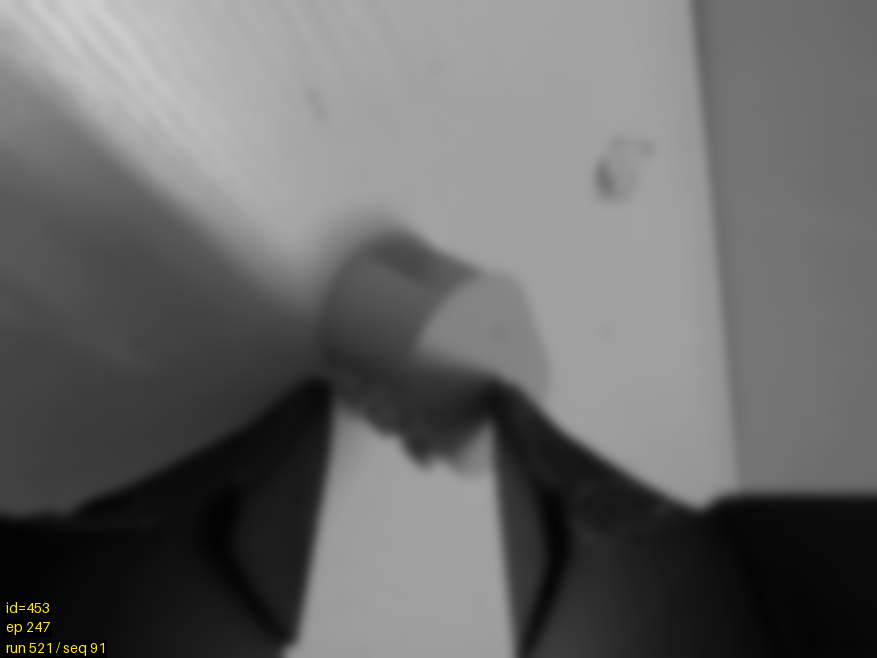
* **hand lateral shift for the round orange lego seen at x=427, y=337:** right by 0.5 cm
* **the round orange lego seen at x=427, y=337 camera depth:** 12.4 cm
